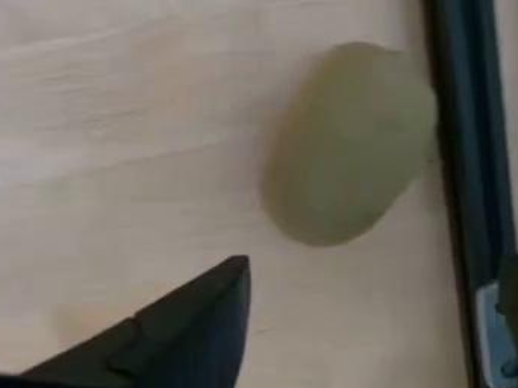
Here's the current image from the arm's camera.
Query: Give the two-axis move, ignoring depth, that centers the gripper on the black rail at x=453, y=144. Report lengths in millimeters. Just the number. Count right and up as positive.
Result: (+43, +2)
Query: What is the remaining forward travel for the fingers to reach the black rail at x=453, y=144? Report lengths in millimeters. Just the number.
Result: 102
